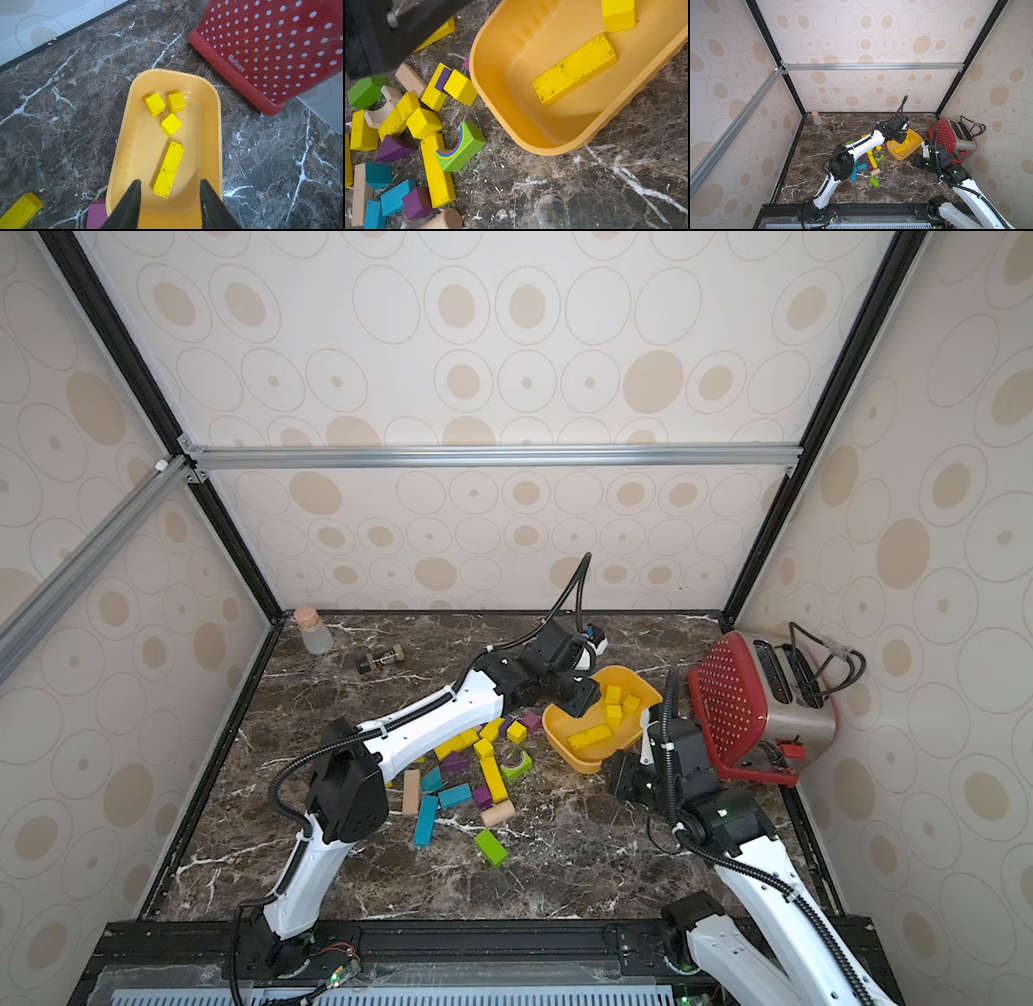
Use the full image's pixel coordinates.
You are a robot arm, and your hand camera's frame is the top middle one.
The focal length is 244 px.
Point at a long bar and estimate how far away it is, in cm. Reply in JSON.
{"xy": [437, 172], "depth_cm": 32.3}
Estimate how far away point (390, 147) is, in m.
0.349
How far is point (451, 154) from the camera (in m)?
0.300
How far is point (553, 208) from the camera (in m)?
0.263
